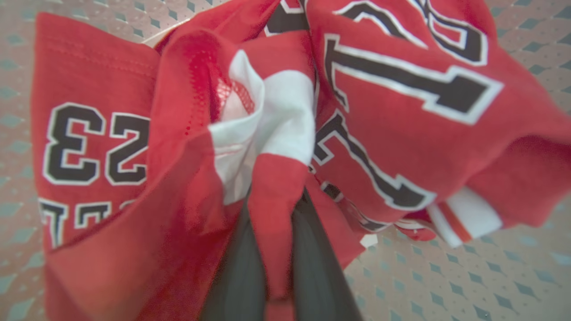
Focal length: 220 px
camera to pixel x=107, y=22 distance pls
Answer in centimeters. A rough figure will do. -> 11
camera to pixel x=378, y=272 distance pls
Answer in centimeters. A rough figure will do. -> 14
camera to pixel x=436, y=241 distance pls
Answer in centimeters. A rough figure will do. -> 14
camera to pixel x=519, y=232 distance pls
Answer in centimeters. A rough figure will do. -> 12
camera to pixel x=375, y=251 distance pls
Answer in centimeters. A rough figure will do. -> 15
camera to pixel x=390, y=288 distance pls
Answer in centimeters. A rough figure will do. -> 13
